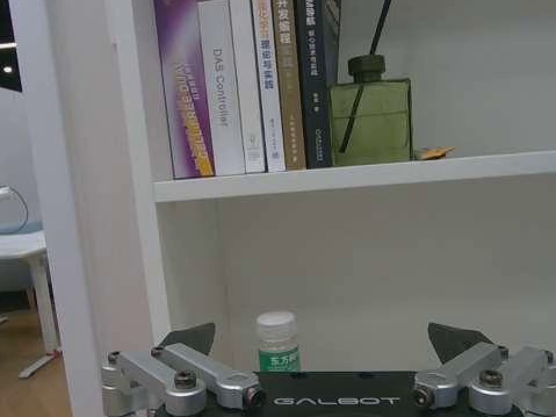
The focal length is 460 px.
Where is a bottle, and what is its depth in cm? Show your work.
Location: (275, 325)
Edge pixels: (259, 343), (296, 340)
Span in pixels = √((296 - 259)² + (343 - 340)²) = 37 px
True span ≈ 3.6 cm
Distance from the camera = focal length · true span / span in pixels = 460 · 3.6 / 37 = 44.8 cm
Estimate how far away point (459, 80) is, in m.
0.61
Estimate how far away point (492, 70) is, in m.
0.61
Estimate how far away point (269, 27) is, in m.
0.44
